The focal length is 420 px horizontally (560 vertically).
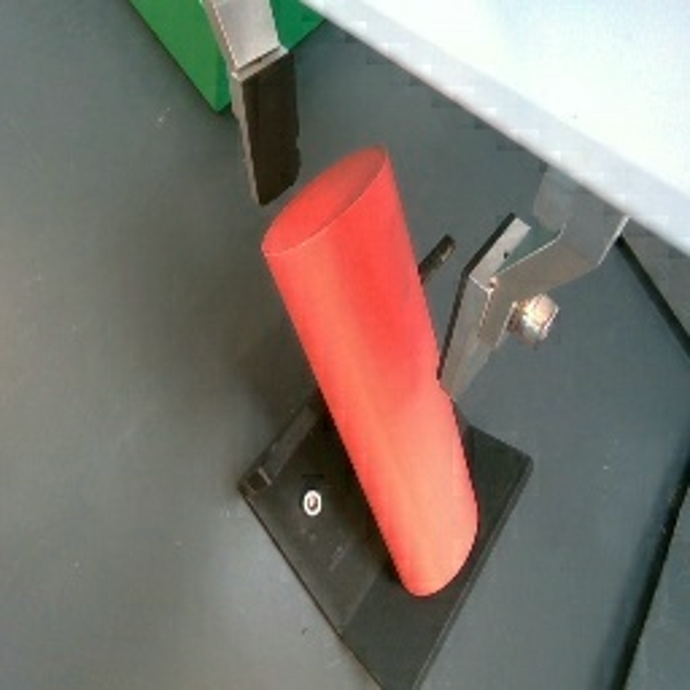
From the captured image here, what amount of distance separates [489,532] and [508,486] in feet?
0.08

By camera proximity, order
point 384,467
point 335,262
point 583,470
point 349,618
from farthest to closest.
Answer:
point 583,470
point 349,618
point 384,467
point 335,262

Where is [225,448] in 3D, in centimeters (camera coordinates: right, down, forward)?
(-5.8, 4.0, 21.6)

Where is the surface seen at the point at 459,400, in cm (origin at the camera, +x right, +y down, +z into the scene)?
(7.8, 2.7, 26.9)

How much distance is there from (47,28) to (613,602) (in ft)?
1.42

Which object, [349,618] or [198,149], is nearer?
[349,618]

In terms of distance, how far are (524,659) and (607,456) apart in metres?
0.13

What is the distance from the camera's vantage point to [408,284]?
14.8cm

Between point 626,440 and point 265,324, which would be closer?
point 265,324

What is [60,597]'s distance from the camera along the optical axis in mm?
181

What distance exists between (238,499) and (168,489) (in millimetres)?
34

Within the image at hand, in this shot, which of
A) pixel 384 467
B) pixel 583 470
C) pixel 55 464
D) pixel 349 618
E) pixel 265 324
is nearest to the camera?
pixel 384 467

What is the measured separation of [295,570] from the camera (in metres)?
0.21

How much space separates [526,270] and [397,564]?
0.14 meters

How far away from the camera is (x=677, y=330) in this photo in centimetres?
35.0

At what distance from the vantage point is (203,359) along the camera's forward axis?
0.731ft

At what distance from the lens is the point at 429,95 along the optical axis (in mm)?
319

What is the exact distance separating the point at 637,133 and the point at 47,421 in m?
0.23

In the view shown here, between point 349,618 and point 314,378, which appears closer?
point 349,618

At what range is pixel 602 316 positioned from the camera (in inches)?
12.94

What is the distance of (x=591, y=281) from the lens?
0.33 metres

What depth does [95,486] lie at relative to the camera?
19.4 centimetres

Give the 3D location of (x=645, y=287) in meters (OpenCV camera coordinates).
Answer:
(0.261, -0.037, 0.353)
